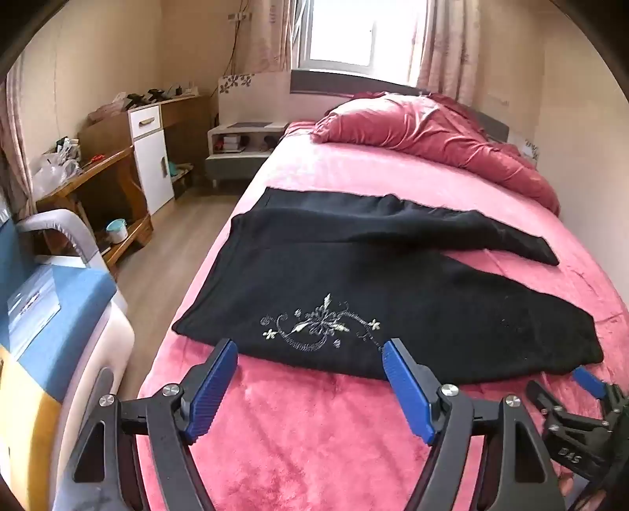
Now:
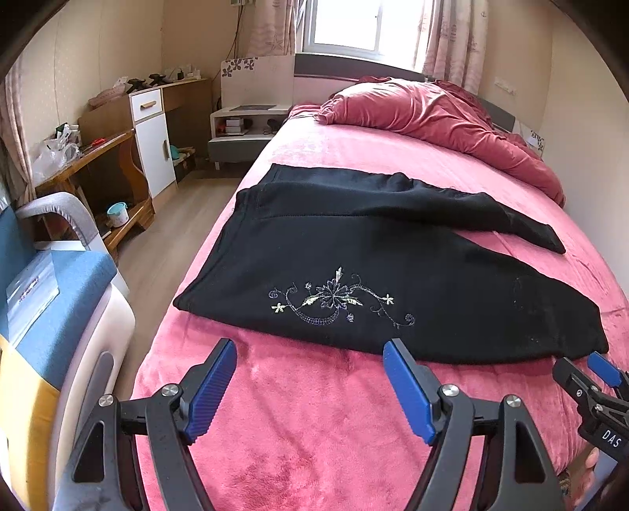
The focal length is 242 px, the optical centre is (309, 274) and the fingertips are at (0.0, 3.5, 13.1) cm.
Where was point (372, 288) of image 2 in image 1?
[358, 314]
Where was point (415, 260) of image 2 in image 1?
[403, 284]
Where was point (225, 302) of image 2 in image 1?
[221, 328]
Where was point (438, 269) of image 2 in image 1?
[425, 292]
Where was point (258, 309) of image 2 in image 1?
[251, 335]
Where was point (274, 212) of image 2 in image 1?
[266, 240]
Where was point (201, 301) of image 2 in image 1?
[198, 326]
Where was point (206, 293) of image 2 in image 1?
[203, 318]
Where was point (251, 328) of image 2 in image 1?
[245, 353]
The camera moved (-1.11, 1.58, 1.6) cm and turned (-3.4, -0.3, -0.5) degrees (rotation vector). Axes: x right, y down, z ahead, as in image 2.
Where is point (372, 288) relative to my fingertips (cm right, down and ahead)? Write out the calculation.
In image 1: (358, 314)
Lens distortion: small
Corrected for the turn = (358, 314) rotated by (3.4, 0.3, 0.5) degrees = (359, 300)
Shift in x = 359 - 372 = -13 px
Pixels from centre = 359 - 309 = 50 px
Depth = (focal length · move right - pixels from centre · move ahead) / shift = (242 · (-1.11) - 50 · 1.6) / (-13) = (-268.62 - 80) / (-13) = -348.62 / (-13) = 26.8 cm
Right of the camera = (x - centre x) · depth / focal length = (372 - 309) · 26.8 / 242 = 7.0 cm
Down from the camera = (y - centre y) · depth / focal length = (288 - 274) · 26.8 / 242 = 1.6 cm
From the fingertips = (right, down, depth) - fingertips = (7.0, 1.6, 26.8) - (0.0, 3.5, 13.1) = (7.0, -1.9, 13.7) cm
Between the fingers? no
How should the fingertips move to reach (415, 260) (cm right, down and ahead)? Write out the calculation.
In image 1: (403, 284)
Lens distortion: too large to triangulate
Depth ≈ 30.1 cm
Right of the camera ≈ 14.2 cm
Down from the camera ≈ -2.0 cm
From the fingertips = (right, down, depth) - fingertips = (14.2, -2.0, 30.1) - (0.0, 3.5, 13.1) = (14.2, -5.5, 17.0) cm
Between the fingers? no
